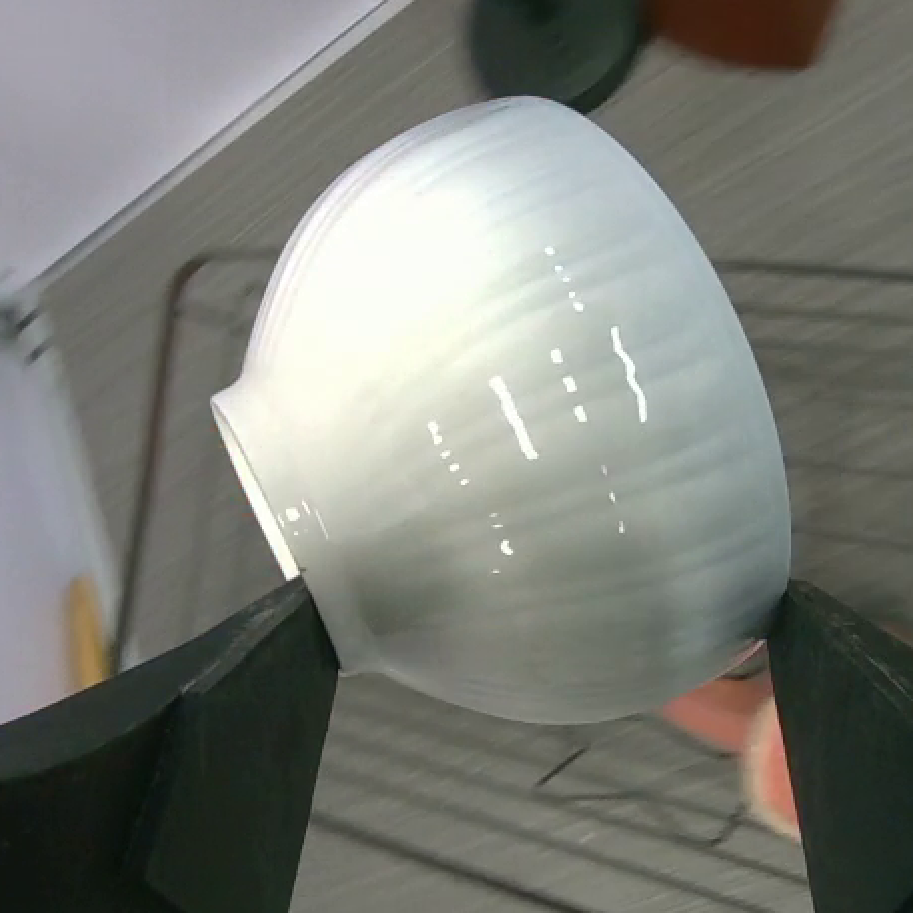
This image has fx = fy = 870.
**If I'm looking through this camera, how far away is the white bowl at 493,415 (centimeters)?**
~11.3 cm

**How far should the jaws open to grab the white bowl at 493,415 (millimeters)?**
~74 mm

